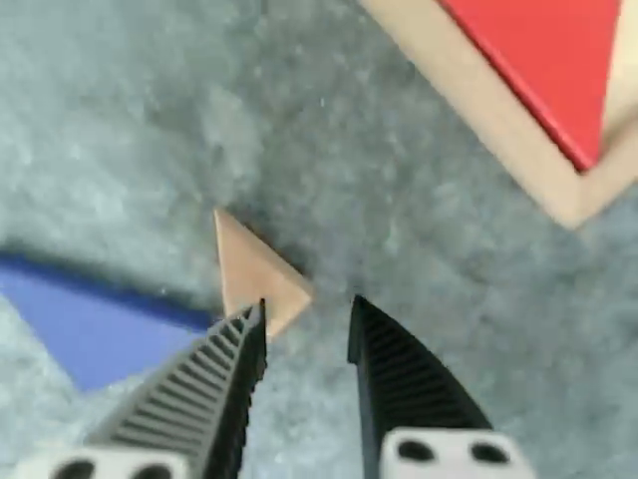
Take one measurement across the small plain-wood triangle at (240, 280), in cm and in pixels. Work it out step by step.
Real size ≈ 1.9 cm
Endpoints: (223, 301), (269, 248)
Size in pixels = √((269 − 223)² + (301 − 248)²) = 70 px
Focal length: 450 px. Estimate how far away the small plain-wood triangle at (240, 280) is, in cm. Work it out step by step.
Depth = focal length × real size / size in pixels = 450 × 1.9 / 70 = 12.2 cm
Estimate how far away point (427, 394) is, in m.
0.087
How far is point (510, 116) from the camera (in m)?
0.101
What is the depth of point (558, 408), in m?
0.144
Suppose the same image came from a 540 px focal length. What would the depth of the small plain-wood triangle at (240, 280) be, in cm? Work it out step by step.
Depth = focal length × real size / size in pixels = 540 × 1.9 / 70 = 14.7 cm
